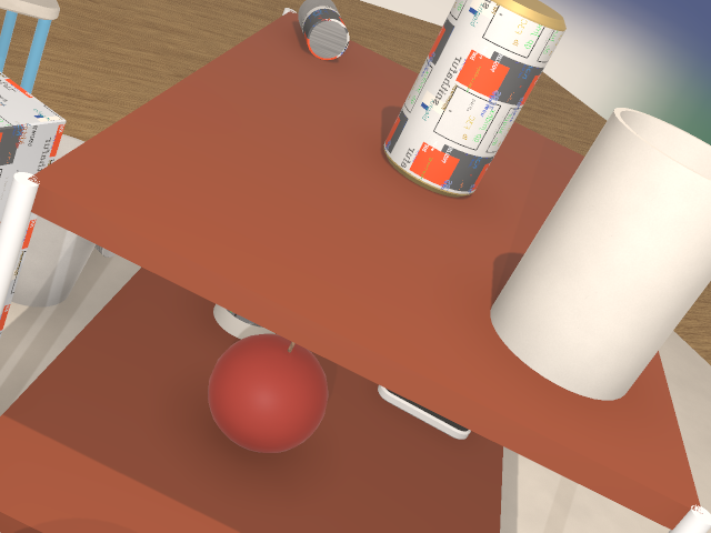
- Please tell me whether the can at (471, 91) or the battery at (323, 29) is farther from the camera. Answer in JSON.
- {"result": "battery"}
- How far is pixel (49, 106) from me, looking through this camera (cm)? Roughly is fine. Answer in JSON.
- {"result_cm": 264}
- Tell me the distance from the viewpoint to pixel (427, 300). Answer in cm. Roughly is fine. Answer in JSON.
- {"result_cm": 43}
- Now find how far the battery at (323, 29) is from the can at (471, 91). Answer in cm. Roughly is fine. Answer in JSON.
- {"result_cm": 20}
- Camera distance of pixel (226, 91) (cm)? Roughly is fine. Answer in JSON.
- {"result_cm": 55}
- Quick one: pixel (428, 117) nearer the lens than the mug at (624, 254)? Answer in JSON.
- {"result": false}
